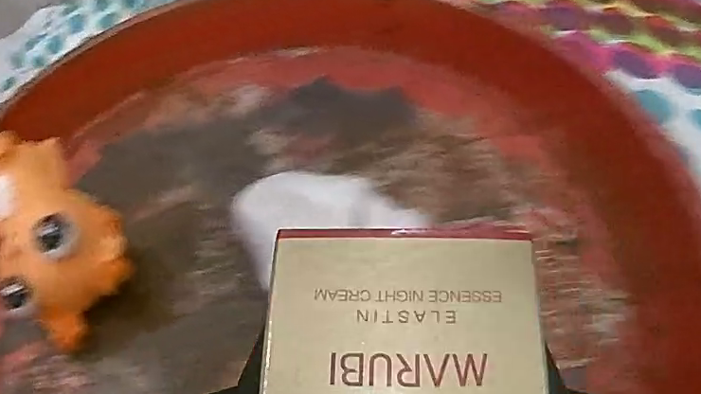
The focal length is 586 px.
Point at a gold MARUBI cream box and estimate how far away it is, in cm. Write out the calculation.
Pixel: (403, 368)
Opposite edges: (261, 360), (549, 358)
Size in the image = √((549 − 261)² + (360 − 358)²) = 288 px
Real size ≈ 4.3 cm
Distance = focal length × real size ÷ size in the image = 586 × 4.3 ÷ 288 = 8.7 cm
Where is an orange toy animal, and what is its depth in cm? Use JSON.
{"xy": [55, 249], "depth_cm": 17.4}
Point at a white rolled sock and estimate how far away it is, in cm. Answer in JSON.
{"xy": [311, 206], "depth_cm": 19.3}
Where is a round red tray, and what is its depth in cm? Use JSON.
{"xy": [671, 235], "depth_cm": 19.7}
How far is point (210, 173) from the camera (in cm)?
24.7
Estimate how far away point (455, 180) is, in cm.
24.2
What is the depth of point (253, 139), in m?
0.258
